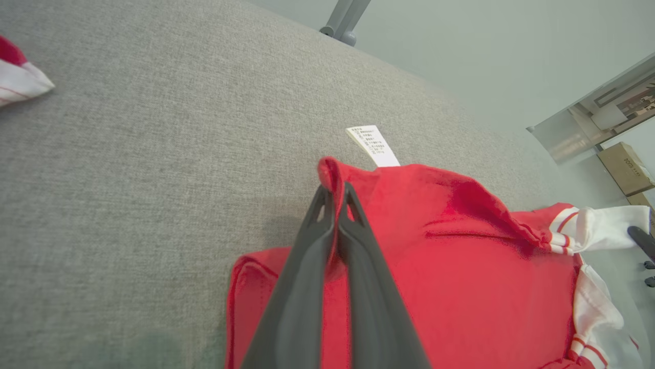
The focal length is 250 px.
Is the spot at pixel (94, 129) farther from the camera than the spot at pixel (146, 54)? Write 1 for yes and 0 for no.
0
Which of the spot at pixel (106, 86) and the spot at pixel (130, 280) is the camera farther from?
The spot at pixel (106, 86)
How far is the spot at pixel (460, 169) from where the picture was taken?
26.1 cm
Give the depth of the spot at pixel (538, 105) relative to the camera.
94.3 cm
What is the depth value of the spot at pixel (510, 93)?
86.6 cm
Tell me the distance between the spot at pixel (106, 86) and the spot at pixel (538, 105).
126.1 cm
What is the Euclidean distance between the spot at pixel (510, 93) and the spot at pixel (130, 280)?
110.9 cm
